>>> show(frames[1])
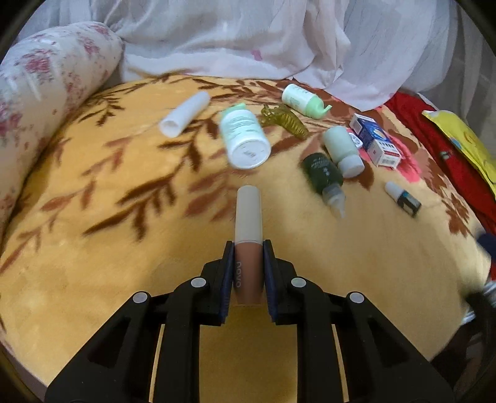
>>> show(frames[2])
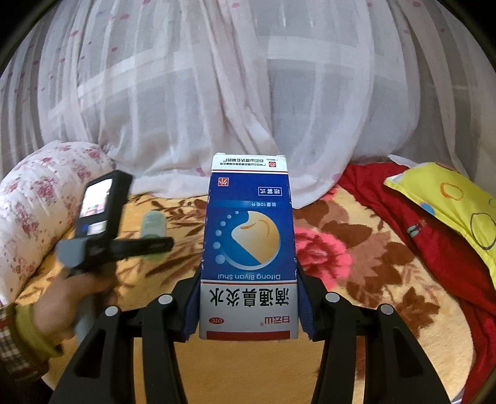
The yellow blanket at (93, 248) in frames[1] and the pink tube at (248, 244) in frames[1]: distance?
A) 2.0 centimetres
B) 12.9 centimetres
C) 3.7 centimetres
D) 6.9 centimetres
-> B
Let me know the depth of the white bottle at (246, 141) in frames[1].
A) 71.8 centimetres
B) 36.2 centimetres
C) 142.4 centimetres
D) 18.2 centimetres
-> D
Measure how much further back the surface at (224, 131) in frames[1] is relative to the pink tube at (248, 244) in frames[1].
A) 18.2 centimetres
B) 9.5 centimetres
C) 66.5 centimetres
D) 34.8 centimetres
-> B
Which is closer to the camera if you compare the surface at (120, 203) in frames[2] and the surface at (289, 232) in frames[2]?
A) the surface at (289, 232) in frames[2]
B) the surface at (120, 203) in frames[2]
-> A
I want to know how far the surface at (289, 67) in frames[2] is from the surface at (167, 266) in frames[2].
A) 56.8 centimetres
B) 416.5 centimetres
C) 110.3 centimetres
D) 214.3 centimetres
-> A
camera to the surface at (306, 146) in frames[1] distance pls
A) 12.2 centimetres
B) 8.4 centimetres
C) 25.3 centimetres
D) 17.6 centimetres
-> C
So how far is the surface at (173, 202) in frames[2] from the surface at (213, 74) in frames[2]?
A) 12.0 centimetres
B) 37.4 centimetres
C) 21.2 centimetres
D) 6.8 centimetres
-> B
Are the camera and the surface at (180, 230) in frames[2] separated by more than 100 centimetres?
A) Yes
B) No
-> B
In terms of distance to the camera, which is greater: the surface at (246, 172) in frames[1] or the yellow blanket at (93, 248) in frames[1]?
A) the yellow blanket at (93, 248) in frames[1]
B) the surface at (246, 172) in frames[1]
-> B
